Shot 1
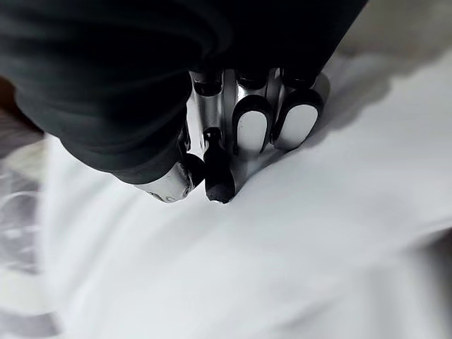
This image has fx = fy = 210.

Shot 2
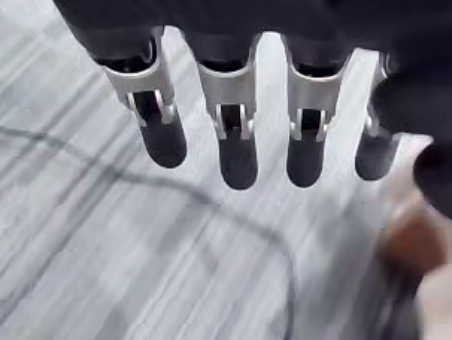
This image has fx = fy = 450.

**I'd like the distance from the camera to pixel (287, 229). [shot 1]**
12.8cm

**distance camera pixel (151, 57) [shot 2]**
14.1cm

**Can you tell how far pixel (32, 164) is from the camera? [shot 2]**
67.8cm

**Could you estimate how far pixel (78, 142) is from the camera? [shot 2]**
70.2cm

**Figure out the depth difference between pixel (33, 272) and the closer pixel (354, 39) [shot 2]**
54.8cm

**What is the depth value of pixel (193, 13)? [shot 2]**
8.2cm

